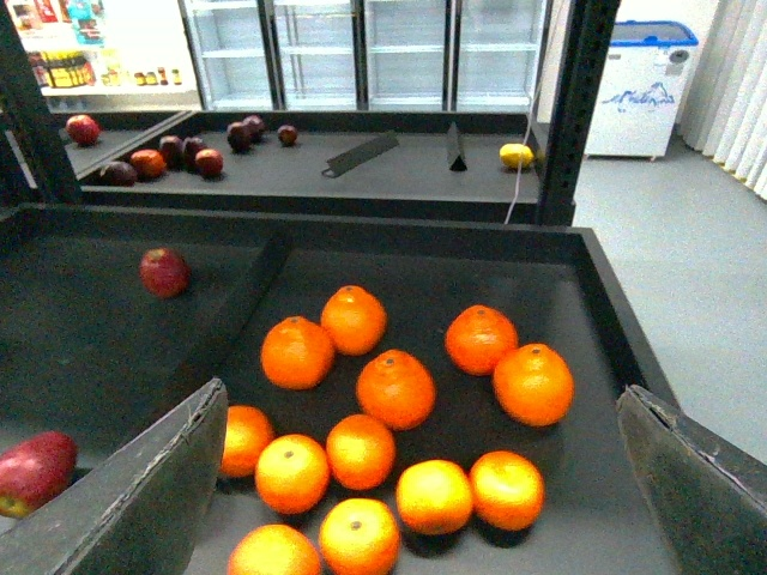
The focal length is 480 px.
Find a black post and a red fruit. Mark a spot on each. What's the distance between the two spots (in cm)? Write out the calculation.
Black post: at (581, 102), depth ~ 79.8 cm
Red fruit: at (163, 270), depth ~ 81.8 cm
Offset in the image plane ~ 76.6 cm
Depth offset = 81.8 - 79.8 = 2.0 cm
Straight-line distance = sqrt(offset in the image plane**2 + depth offset**2) = sqrt(76.6**2 + 2.0**2) = 76.6 cm
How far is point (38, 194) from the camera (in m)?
1.16
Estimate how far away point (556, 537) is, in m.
0.46
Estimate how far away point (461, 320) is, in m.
0.66
